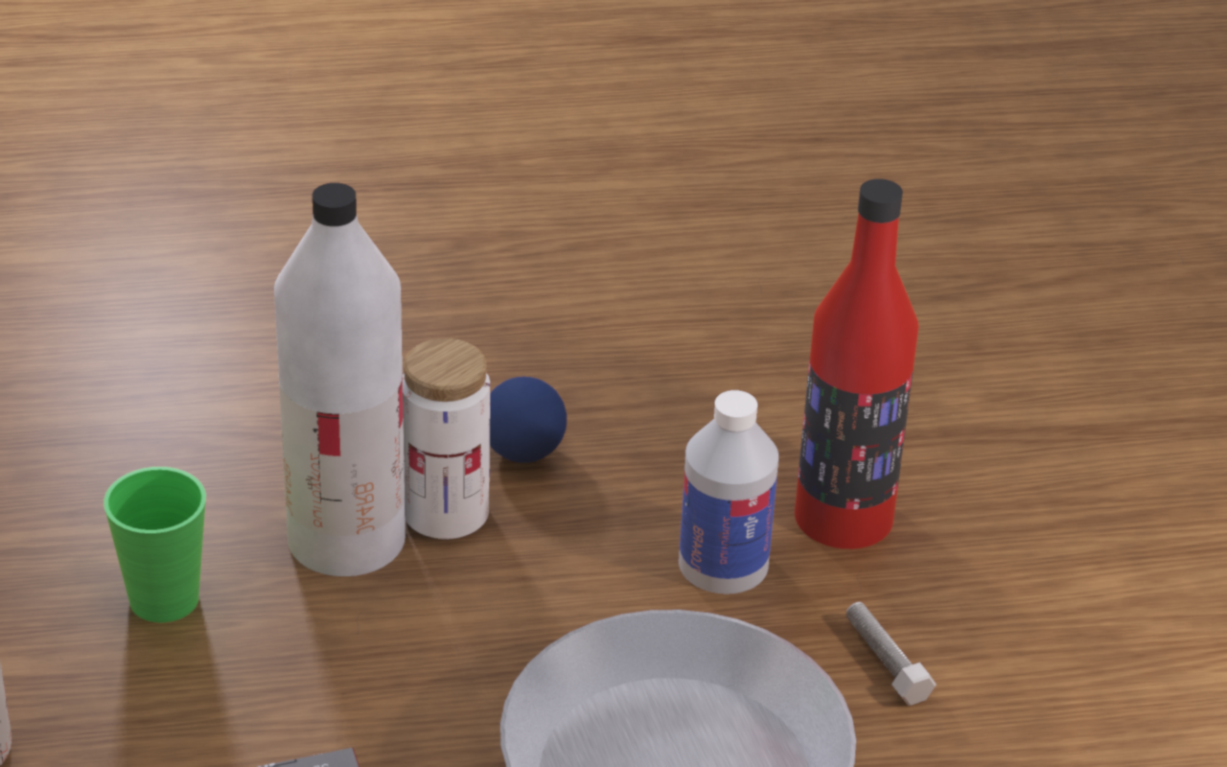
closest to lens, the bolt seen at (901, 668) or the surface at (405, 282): The bolt seen at (901, 668)
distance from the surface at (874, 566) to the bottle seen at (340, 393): 0.43 m
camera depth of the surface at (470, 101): 2.53 m
